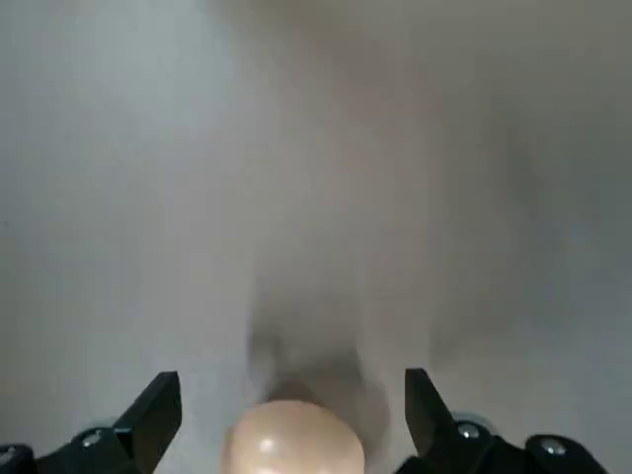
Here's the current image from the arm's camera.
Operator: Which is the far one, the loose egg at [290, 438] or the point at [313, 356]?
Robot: the point at [313, 356]
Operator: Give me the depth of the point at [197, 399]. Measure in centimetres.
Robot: 17.8 centimetres
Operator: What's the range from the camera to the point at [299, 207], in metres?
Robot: 0.188 metres
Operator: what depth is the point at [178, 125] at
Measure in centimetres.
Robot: 20.5 centimetres
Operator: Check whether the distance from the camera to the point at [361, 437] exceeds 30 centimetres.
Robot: no
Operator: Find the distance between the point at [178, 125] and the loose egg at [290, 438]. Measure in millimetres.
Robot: 163 millimetres
